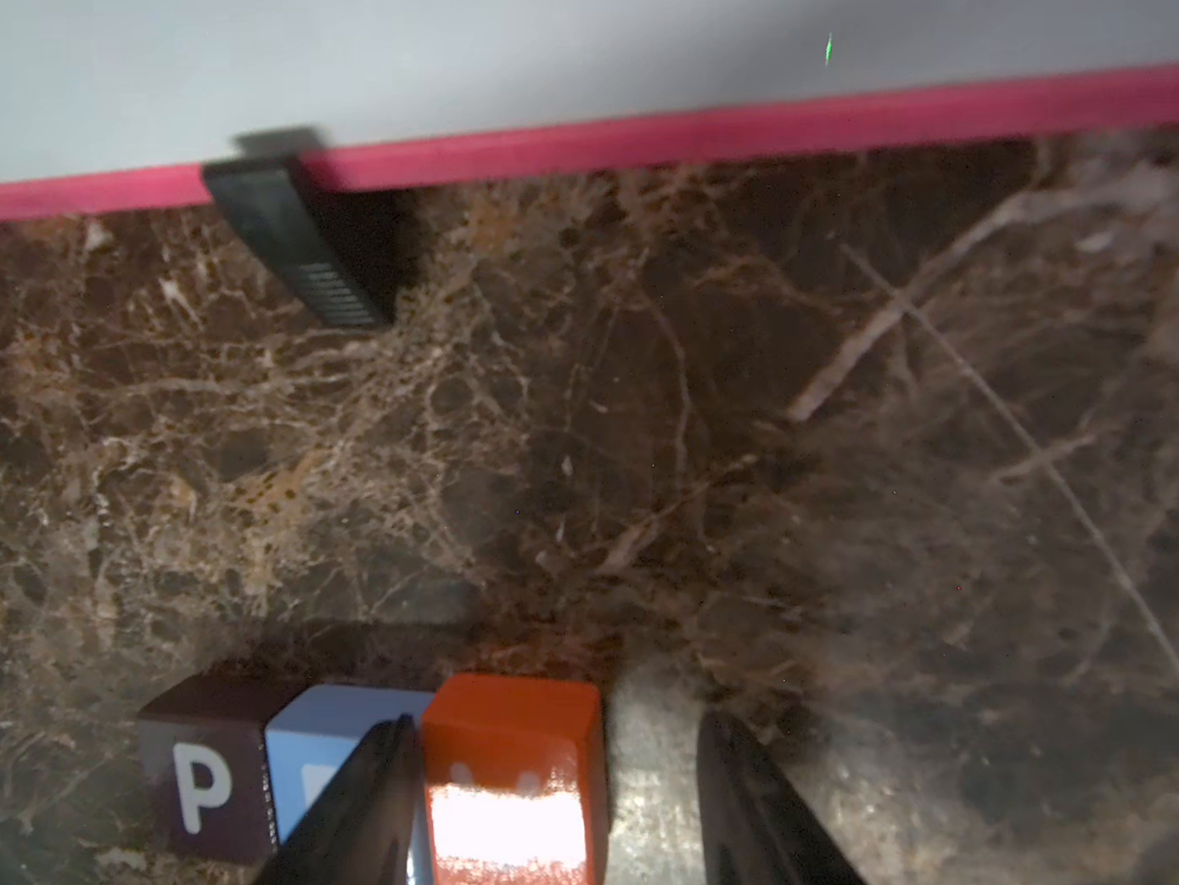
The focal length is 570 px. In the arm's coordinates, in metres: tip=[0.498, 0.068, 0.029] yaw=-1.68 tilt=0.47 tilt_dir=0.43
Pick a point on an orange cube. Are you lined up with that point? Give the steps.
Orange cube: at (515, 785)
Going straight down, the gripper lands at: (551, 752)
Error right in the picture ≈ -0.006 m
Error up in the picture ≈ -0.005 m
Picture right, in the arm's axes = (cos(yaw), sin(yaw)) = (cos(-1.68), sin(-1.68)) = (-0.109, -0.994)
Picture up, in the arm's axes = (-sin(yaw), cos(yaw)) = (0.994, -0.109)
Move = error right × picture right + error up × picture up = -0.006 × (-0.109, -0.994) + (-0.005) × (0.994, -0.109) = (-0.004, 0.007) m
New position = tip + move = (0.498, 0.068) + (-0.004, 0.007) = (0.494, 0.075) m
Distance to move = √((-0.004)² + 0.007²) = 0.008 m
Lined up (within 0.02 m)? 0.008 < 0.02, so yes
